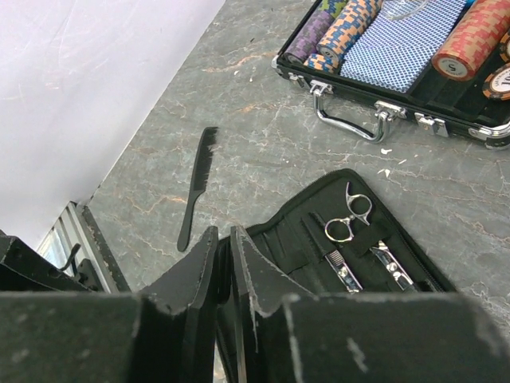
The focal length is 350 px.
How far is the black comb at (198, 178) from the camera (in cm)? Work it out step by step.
Physical span ≈ 20.3 cm
Edges: (183, 250), (210, 127)
Span in the image = √((210 − 183)² + (250 − 127)²) = 126 px
Depth = focal length × physical span ÷ span in the image = 350 × 20.3 ÷ 126 = 56.4 cm
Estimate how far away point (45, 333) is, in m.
0.032
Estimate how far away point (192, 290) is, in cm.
7.9
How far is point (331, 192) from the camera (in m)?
0.368
